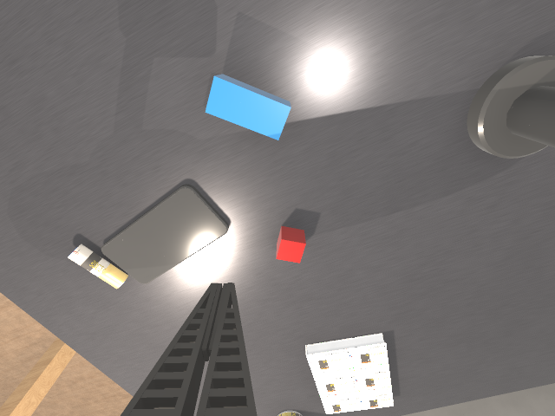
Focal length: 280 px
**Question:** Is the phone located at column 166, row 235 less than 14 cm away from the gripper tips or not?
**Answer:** No.

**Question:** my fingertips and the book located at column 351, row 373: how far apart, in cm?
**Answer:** 41.8

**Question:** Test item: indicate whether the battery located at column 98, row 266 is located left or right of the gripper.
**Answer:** left

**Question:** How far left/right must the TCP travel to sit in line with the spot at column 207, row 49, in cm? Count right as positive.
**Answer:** -3.5

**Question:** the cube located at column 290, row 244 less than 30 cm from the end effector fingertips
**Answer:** Yes.

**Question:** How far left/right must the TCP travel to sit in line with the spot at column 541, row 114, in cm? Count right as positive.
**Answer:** 23.7

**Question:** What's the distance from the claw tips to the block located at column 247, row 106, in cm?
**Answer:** 16.3

